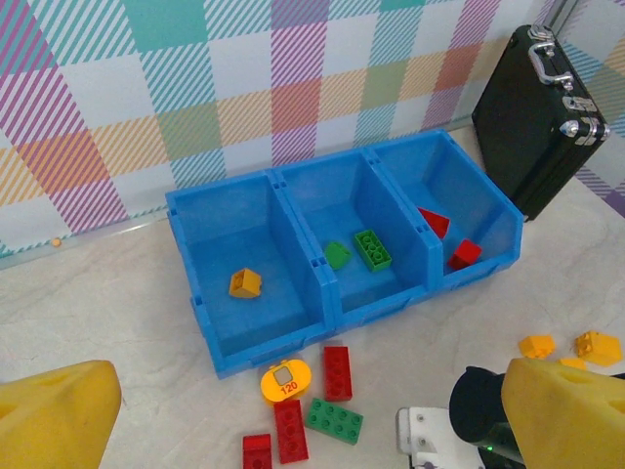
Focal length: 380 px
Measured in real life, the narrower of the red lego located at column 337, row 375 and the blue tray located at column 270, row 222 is the red lego.
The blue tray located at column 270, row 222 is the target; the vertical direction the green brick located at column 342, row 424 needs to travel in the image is up.
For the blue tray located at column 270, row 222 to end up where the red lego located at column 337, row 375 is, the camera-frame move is 10 cm to the right, 20 cm down and 13 cm back.
